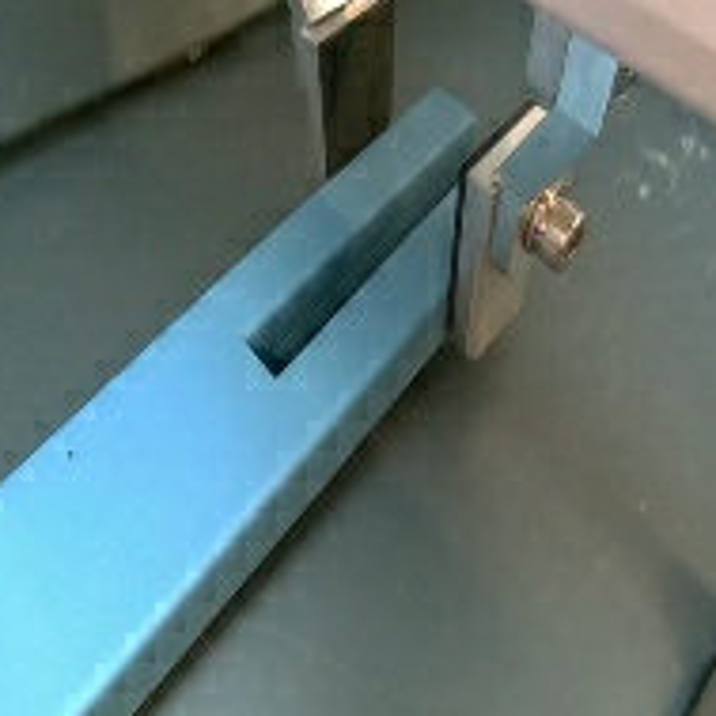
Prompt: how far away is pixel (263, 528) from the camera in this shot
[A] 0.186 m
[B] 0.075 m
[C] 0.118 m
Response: [C] 0.118 m

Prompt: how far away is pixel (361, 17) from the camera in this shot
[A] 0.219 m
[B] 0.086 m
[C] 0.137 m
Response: [C] 0.137 m

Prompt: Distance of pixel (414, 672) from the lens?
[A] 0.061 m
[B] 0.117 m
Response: [B] 0.117 m

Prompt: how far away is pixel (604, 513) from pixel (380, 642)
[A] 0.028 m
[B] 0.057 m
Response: [B] 0.057 m

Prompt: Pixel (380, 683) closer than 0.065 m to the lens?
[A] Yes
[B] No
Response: [B] No

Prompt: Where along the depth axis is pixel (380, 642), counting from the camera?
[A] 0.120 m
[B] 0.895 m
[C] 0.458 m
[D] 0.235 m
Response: [A] 0.120 m

